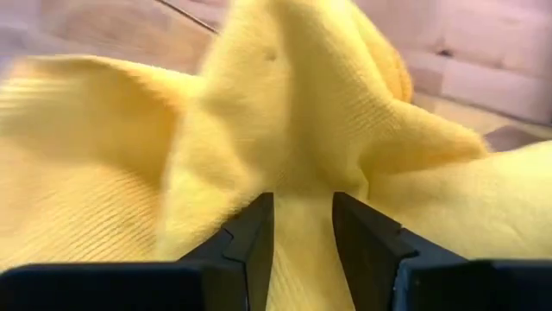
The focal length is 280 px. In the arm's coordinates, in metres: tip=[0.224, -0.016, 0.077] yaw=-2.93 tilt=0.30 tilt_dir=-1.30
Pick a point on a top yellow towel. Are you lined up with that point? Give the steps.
Top yellow towel: pixel (304, 176)
Going straight down, the gripper lands at: (306, 198)
Offset right in the picture: about -0.001 m
Offset up in the picture: about 0.009 m
Picture right, in the arm's axes = (cos(yaw), sin(yaw)) = (cos(-2.93), sin(-2.93)) = (-0.978, -0.210)
Picture up, in the arm's axes = (-sin(yaw), cos(yaw)) = (0.210, -0.978)
Move = offset right * picture right + offset up * picture up = -0.001 * (-0.978, -0.210) + 0.009 * (0.210, -0.978) = (0.003, -0.009) m
Goal = tip + move = (0.224, -0.016) + (0.003, -0.009) = (0.227, -0.025) m
Length of the move = sqrt(0.003^2 + (-0.009)^2) = 0.009 m
Lined up (within 0.02 m)? 0.009 < 0.02, so yes
